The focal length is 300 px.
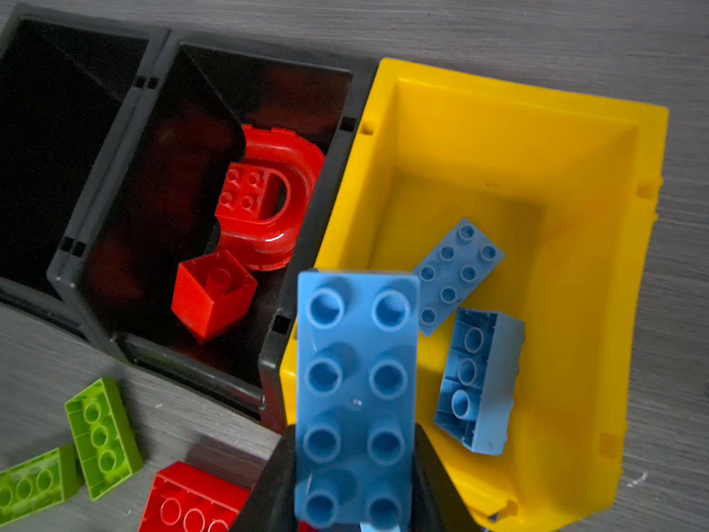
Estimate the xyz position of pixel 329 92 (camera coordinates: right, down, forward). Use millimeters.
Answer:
(-13, -87, 160)

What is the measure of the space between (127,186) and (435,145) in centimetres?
16.5

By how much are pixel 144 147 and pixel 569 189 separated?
0.749ft

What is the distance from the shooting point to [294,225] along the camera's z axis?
0.641ft

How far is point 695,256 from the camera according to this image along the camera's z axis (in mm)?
176

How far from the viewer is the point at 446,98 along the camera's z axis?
0.453 ft

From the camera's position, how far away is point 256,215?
19.8 centimetres

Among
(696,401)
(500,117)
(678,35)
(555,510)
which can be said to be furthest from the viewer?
(678,35)

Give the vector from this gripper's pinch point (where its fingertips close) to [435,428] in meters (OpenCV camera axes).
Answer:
(0.047, 0.034, 0.073)

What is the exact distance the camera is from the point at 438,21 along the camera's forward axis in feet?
0.778

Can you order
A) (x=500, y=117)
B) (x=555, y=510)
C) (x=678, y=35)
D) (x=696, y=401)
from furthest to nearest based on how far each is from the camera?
(x=678, y=35)
(x=696, y=401)
(x=500, y=117)
(x=555, y=510)

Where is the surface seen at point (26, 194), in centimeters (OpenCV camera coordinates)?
(-22.4, -4.6, 20.3)

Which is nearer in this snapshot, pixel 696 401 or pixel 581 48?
pixel 696 401

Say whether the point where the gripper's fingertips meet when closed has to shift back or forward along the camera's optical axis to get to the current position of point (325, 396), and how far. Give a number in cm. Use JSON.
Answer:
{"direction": "back", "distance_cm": 2.3}

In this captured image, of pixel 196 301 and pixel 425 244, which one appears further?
pixel 425 244

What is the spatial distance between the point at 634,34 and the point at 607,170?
6.32 inches

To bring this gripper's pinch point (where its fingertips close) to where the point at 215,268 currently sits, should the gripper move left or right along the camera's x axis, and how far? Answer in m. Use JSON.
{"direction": "left", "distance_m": 0.082}

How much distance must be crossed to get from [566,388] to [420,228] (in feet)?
0.369

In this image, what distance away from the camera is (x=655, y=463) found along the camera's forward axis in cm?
15.9

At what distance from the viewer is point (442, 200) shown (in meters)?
0.199

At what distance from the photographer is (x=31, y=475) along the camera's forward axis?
0.660ft

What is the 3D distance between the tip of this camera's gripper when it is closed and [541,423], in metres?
0.093

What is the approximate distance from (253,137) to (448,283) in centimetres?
16.4

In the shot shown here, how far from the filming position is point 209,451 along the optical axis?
0.196 m

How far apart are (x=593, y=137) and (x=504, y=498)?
0.153m

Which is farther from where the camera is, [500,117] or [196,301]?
[196,301]

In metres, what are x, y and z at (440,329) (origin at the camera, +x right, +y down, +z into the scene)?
(0.053, 0.037, 0.185)
